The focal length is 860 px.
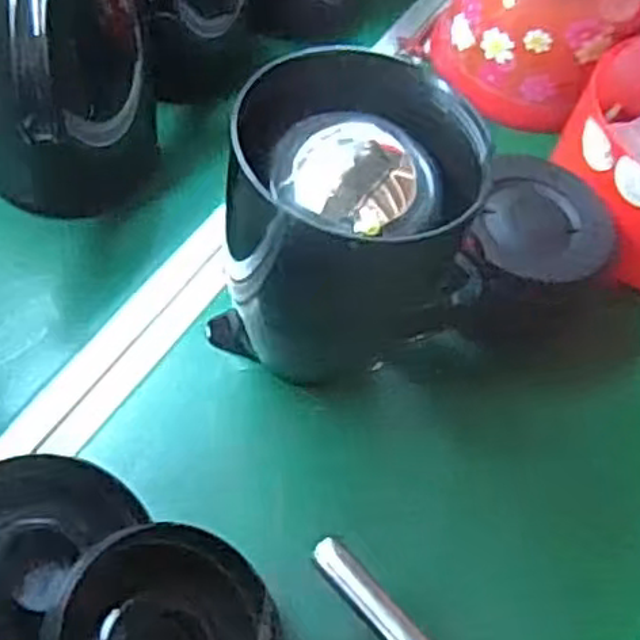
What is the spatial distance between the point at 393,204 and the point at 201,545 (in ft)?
0.67

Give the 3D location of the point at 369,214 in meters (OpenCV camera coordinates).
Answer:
(0.024, -0.054, 0.443)

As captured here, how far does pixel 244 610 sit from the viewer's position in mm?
454

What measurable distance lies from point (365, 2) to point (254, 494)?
21.61 inches

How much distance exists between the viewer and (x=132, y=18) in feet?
1.75

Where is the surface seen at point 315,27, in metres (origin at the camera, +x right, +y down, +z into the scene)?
(-0.005, -0.260, 0.752)

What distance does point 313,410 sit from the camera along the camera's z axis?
0.55 meters

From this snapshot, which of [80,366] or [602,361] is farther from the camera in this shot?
[602,361]

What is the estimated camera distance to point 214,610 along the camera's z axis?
1.470 feet

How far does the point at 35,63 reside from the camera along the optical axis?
1.475ft

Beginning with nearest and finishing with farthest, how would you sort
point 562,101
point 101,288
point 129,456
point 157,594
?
point 157,594 < point 129,456 < point 101,288 < point 562,101

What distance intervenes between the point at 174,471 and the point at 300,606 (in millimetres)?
109

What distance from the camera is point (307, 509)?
51.5 cm

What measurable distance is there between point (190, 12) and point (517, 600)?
0.46 meters

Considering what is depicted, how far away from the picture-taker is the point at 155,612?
43.5 cm

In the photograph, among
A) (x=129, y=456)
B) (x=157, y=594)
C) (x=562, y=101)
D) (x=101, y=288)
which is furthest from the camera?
(x=562, y=101)

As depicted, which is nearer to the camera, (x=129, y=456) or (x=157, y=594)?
(x=157, y=594)

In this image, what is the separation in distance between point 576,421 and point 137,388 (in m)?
0.29

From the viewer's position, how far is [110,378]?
0.53 m

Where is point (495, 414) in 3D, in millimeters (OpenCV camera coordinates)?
(114, 61, 580)

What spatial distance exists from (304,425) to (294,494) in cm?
4.6

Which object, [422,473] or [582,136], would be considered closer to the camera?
[422,473]

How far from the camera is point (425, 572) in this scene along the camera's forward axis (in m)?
0.52
